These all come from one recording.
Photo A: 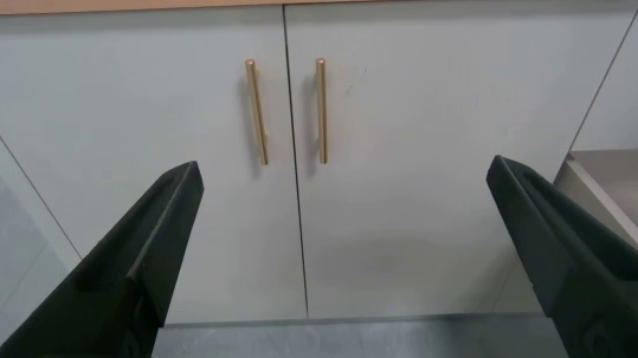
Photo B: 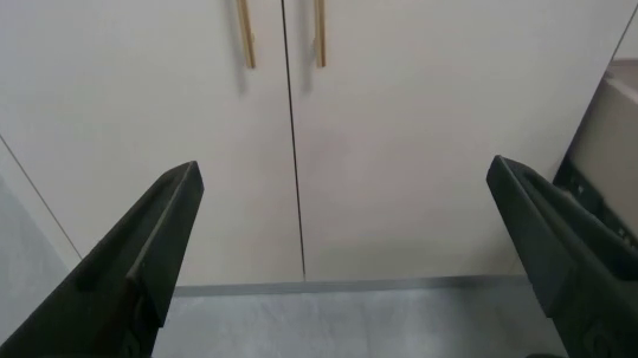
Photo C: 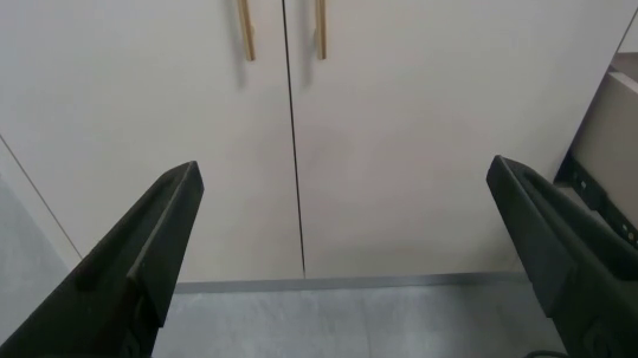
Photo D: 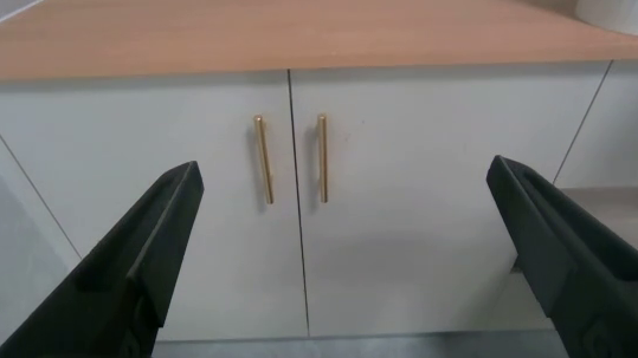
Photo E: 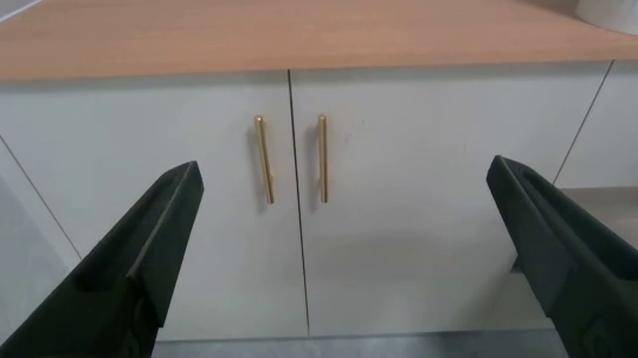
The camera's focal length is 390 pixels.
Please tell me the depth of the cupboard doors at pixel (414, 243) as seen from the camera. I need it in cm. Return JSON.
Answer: {"answer_cm": 68}
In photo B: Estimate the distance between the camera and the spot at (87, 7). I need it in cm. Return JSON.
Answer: {"answer_cm": 41}
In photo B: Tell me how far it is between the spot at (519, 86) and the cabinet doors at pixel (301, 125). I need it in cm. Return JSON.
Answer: {"answer_cm": 29}
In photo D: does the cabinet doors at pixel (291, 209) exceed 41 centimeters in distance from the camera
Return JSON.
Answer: {"answer": true}
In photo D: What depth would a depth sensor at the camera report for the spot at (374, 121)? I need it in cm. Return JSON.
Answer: {"answer_cm": 51}
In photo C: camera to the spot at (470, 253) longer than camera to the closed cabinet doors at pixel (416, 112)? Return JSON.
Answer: {"answer": true}
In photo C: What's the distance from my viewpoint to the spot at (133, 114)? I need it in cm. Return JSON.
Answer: {"answer_cm": 49}
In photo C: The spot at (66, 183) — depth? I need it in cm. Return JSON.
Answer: {"answer_cm": 55}
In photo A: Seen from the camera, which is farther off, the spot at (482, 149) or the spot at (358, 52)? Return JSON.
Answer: {"answer": "spot at (482, 149)"}
